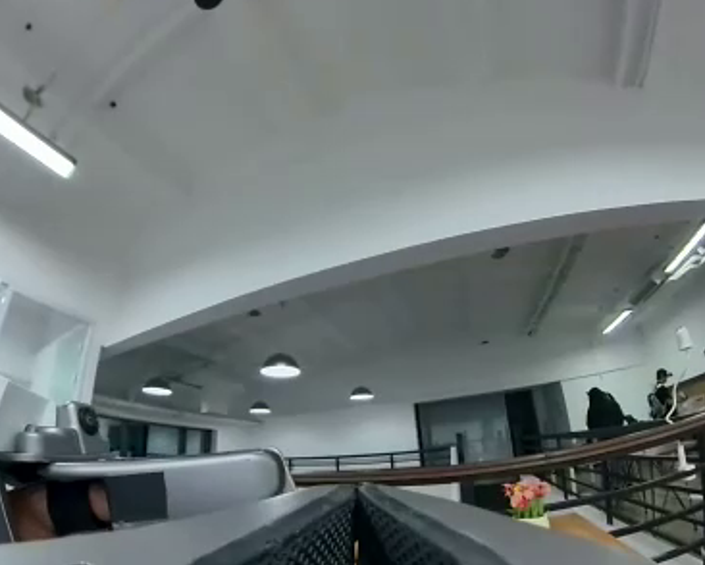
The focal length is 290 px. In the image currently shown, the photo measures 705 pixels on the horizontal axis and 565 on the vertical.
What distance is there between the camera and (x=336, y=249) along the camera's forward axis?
80.52 inches

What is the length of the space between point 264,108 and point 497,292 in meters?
4.541

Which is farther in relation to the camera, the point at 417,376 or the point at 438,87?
the point at 417,376

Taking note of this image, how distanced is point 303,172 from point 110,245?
2815 millimetres

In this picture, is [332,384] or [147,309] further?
[332,384]

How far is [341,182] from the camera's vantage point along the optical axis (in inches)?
94.83

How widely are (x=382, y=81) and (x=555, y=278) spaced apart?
410.4 cm

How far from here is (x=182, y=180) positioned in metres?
3.182

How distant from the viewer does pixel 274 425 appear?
717.4cm

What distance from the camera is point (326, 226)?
2.205m

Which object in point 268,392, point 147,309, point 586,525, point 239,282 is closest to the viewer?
point 586,525

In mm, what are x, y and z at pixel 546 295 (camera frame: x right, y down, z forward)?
(3624, 140, 4900)

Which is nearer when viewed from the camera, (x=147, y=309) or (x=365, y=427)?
(x=147, y=309)

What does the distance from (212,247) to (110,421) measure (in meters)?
6.551

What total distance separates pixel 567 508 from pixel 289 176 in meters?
3.133

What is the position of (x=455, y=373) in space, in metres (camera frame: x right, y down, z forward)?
(2.471, 2.101, 6.451)

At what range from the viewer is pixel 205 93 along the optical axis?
97.02 inches

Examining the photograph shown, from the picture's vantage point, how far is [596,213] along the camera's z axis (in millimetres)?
1493

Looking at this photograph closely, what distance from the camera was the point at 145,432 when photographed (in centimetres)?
589.3

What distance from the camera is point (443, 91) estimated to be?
2.517 meters

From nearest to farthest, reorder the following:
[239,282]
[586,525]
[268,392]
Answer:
[586,525], [239,282], [268,392]

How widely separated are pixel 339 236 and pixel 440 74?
1.813 metres

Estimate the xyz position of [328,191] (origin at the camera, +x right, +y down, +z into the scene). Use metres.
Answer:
(-0.197, -0.750, 2.410)
